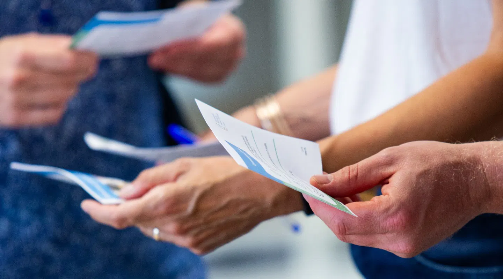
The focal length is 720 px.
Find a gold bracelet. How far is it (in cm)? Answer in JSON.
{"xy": [272, 116], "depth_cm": 73.5}
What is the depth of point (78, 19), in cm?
75.7
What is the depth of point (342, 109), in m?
0.646
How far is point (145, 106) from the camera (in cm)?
84.0
